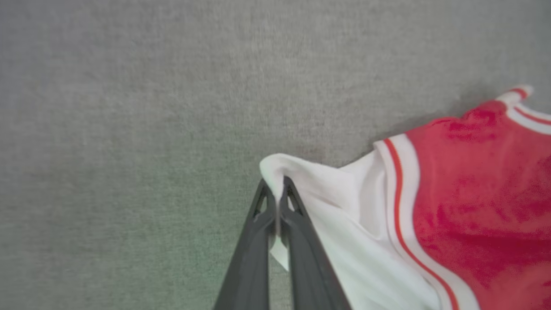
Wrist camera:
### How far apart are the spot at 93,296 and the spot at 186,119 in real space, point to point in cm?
Roughly 10.7 centimetres

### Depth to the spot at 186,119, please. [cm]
Roughly 11.9 centimetres

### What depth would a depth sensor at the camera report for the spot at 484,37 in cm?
Roughly 14.1 centimetres

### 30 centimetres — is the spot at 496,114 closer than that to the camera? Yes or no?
Yes

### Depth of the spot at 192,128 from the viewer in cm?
Roughly 11.9 centimetres

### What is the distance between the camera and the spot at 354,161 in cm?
Roughly 12.8 centimetres

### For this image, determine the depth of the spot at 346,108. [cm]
Roughly 12.7 centimetres

